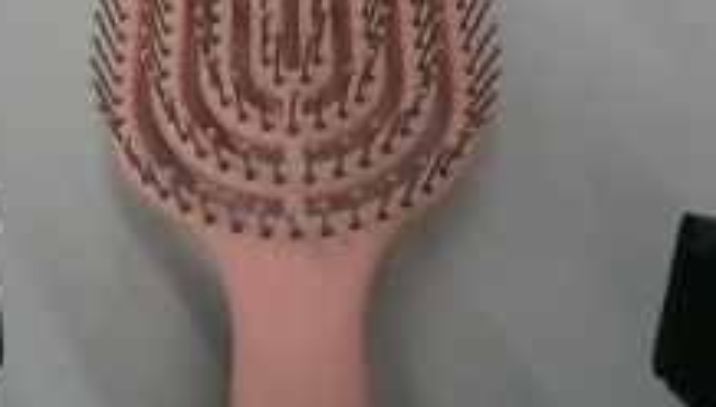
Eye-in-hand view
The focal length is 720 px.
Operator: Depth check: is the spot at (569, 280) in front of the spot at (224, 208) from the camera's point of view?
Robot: no
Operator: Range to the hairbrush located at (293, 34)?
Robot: around 13.2 centimeters
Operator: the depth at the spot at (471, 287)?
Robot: around 13.7 centimeters
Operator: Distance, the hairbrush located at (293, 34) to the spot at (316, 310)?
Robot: around 5.3 centimeters
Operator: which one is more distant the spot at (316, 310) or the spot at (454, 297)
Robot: the spot at (454, 297)
